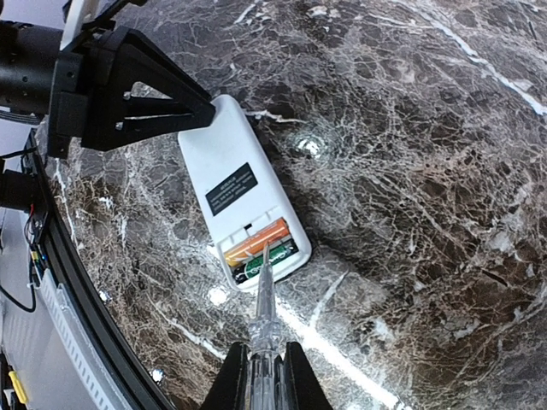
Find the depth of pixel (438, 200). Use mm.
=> Roughly 137 mm.
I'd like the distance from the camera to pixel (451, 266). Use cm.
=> Looks like 12.9 cm.
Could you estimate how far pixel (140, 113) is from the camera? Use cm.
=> The camera is 19.2 cm from pixel (140, 113).
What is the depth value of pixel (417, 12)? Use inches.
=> That's 6.0 in.
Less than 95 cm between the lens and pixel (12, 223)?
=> yes
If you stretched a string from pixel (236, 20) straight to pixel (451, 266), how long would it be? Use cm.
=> About 25.6 cm.
